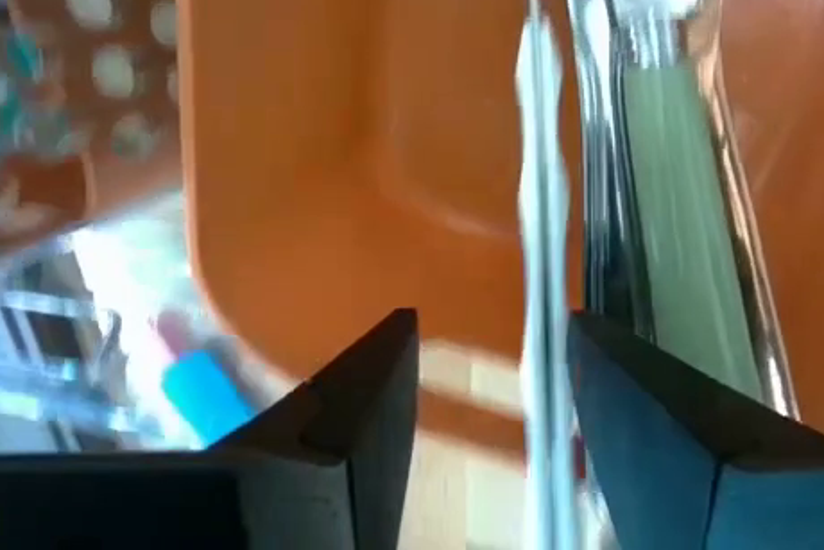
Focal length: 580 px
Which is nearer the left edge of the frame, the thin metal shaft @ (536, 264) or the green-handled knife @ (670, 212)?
the thin metal shaft
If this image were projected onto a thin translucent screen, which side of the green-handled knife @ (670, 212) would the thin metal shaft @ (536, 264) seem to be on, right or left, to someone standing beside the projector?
left
